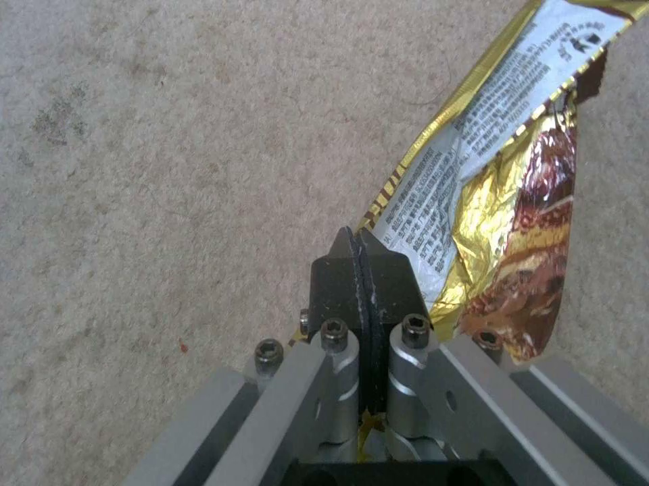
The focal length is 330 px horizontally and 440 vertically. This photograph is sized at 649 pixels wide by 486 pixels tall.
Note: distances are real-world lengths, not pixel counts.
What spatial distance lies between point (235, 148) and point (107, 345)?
83 millimetres

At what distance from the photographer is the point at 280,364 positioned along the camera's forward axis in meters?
0.086

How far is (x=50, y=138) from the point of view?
0.156m

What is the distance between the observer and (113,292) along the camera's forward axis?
138 millimetres

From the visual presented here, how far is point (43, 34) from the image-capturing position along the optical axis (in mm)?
172

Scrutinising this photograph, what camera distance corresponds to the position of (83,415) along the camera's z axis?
12.5cm

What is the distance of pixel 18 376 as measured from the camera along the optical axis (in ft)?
0.417

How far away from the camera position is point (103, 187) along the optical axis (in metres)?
0.151

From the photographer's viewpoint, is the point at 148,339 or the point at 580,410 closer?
the point at 580,410

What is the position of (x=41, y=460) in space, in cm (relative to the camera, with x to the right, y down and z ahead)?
(-10.3, 6.0, 12.0)

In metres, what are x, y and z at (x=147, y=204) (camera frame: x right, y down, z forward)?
(-0.081, -0.013, 0.149)

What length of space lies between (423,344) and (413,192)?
0.191 ft

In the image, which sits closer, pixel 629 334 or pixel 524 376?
pixel 524 376

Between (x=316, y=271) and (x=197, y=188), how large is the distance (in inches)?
2.80

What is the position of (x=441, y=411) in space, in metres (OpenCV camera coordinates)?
(0.029, 0.032, 0.081)

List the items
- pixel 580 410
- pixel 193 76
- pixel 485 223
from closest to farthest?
1. pixel 580 410
2. pixel 485 223
3. pixel 193 76

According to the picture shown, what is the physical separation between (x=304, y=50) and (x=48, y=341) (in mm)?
153

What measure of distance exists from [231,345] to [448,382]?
3.50 inches

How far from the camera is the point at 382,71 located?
17.4 cm

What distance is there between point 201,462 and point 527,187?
0.403ft

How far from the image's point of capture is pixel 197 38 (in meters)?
0.175

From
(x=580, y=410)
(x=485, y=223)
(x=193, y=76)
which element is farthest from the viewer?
(x=193, y=76)

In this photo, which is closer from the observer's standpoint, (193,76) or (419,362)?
(419,362)
